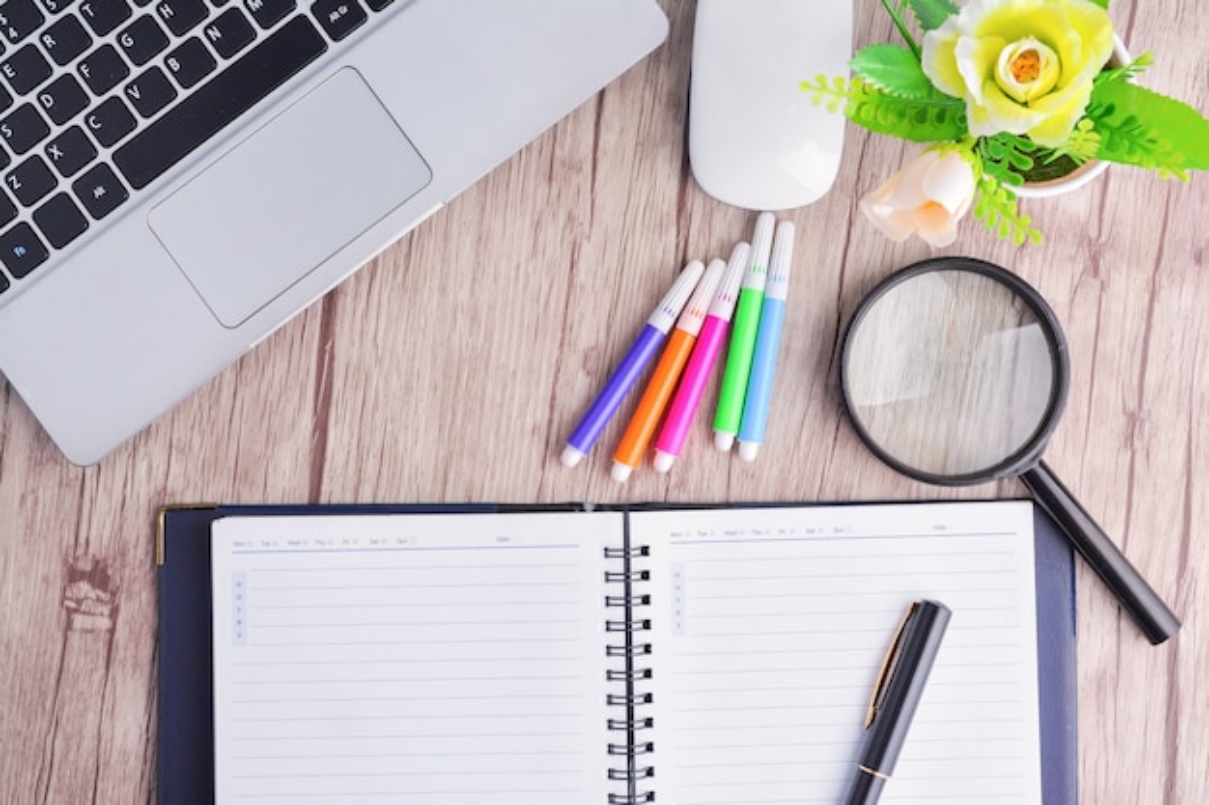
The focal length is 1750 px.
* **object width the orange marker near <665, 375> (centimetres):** 1
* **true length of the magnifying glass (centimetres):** 18
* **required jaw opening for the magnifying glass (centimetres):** 8
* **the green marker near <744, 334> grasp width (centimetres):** 1
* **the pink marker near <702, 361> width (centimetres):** 1
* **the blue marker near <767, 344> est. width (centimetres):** 1
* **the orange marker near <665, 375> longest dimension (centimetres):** 9
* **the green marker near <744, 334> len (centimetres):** 9
